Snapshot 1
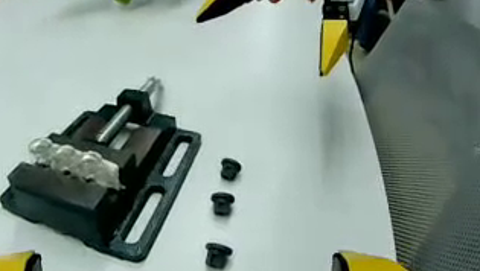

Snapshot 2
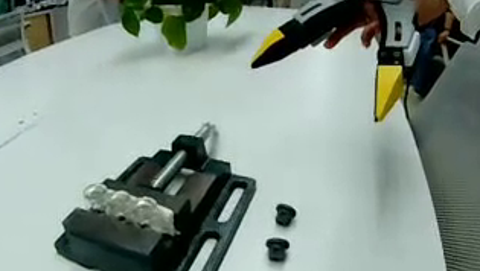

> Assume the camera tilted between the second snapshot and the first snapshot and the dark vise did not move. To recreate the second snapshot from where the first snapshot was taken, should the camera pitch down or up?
Up.
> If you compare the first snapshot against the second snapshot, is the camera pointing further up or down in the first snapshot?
Down.
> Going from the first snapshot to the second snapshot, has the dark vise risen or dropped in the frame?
Dropped.
